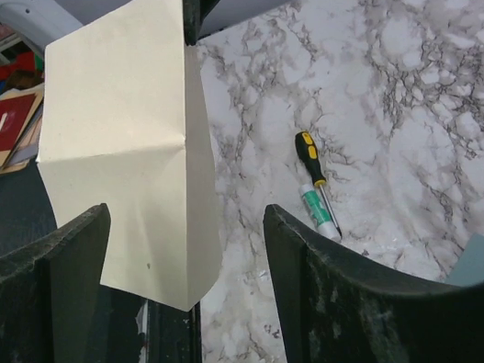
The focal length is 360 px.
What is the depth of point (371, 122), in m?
0.492
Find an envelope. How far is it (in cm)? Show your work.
Position in the image: (126, 141)
Endpoints: (104, 17), (145, 297)
Apparent size = sqrt((145 - 104)^2 + (297 - 17)^2) = 283 px
Physical size: about 14.2 cm
Distance = focal length * physical size / apparent size = 360 * 14.2 / 283 = 18.1 cm
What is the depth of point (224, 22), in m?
0.793
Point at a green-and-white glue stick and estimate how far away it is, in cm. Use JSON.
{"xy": [311, 199], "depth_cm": 45.0}
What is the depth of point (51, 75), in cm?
21.1
